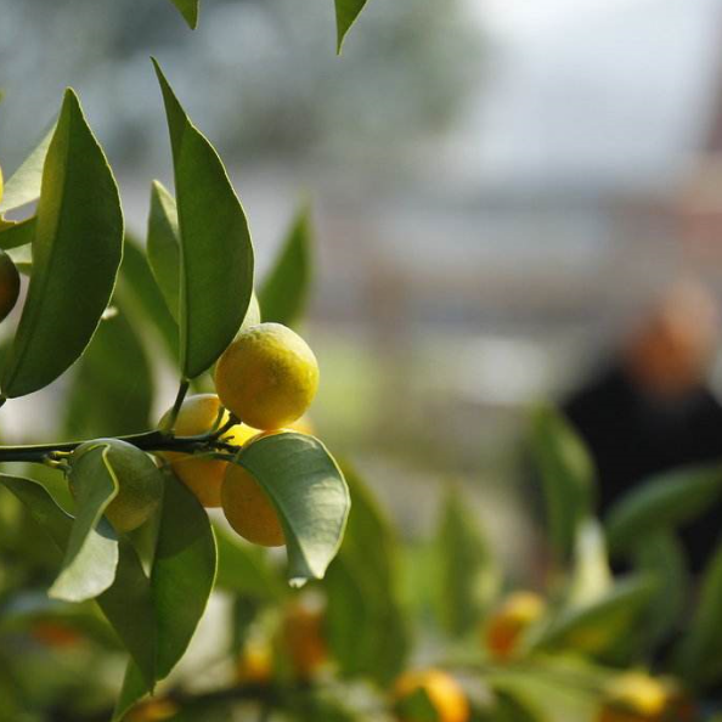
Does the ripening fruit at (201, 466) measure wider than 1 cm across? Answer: yes
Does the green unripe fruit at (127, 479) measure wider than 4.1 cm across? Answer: no
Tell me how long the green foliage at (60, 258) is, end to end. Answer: 7.3 cm
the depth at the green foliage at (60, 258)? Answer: 44.1 cm
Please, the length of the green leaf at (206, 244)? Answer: 7.5 cm
